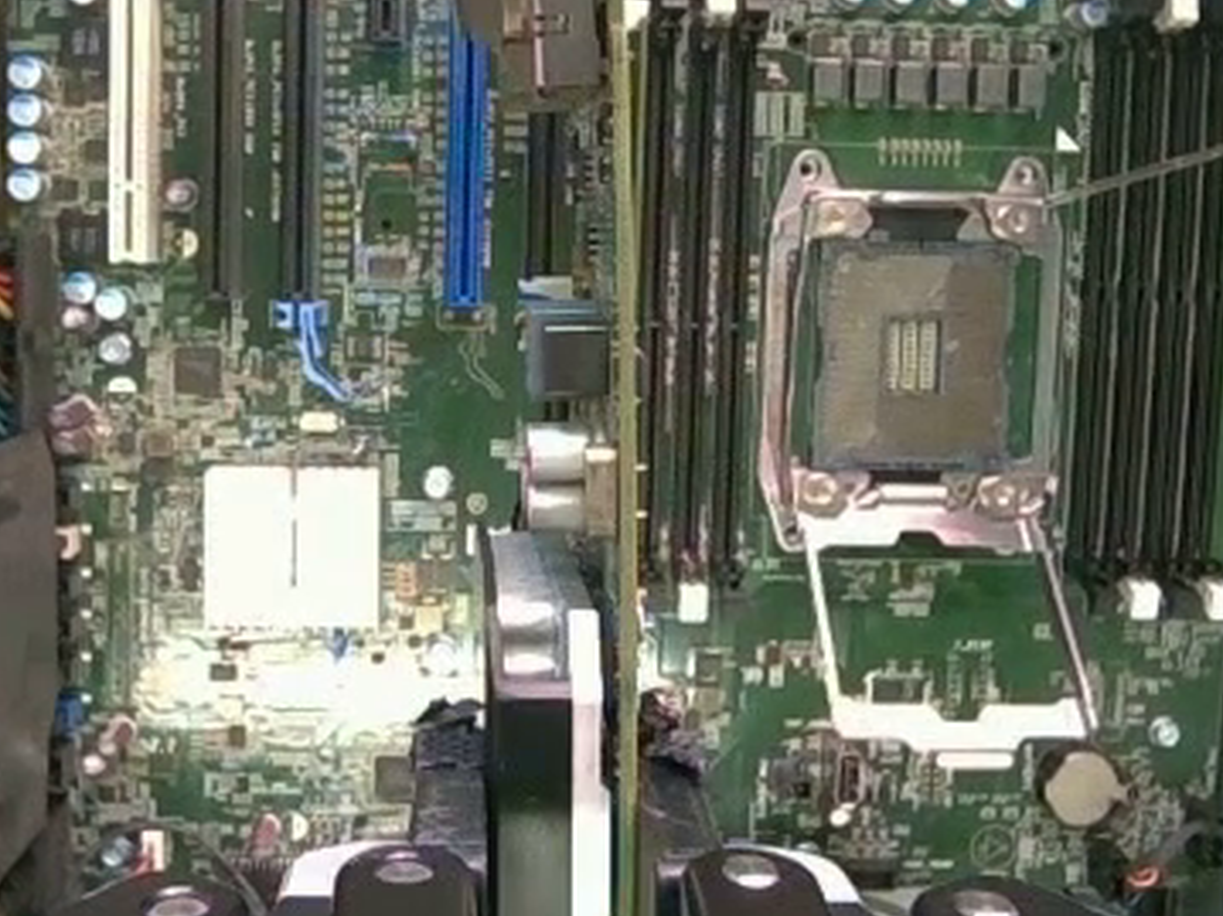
**Question:** What gripper opening do I need for the CPU socket?
**Answer:** 78 mm.

**Question:** Give an estimate of the distance between the CPU socket at (911, 304) and the motherboard at (935, 1).
**Answer:** 77 mm.

